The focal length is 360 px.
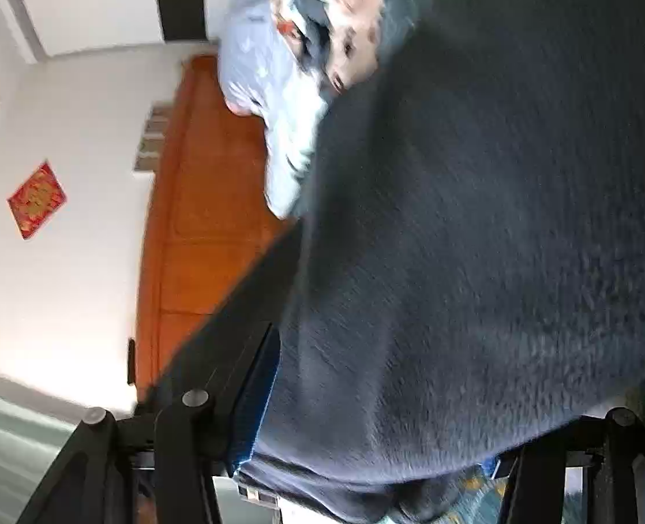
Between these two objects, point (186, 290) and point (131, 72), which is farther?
point (131, 72)

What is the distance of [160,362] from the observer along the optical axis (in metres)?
1.187

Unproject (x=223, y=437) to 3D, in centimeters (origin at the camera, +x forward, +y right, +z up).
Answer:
(7.2, -2.3, -4.0)

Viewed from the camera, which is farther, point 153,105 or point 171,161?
point 153,105

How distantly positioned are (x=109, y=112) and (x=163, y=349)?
1.320 meters

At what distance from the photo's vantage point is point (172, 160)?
1.395 meters

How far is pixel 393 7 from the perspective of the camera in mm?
264

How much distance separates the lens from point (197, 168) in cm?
137.9

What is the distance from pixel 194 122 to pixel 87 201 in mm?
662

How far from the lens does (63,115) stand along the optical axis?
1526 mm

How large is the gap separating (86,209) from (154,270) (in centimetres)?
59.0

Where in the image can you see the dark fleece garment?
(559, 188)

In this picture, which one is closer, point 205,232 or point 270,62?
point 270,62

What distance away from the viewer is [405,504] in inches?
6.50

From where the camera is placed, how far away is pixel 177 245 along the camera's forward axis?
1.291m

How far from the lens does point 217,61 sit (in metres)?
1.545

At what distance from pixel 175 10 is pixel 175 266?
4.756ft

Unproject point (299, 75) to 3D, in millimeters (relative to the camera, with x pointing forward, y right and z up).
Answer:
(694, -58, 401)
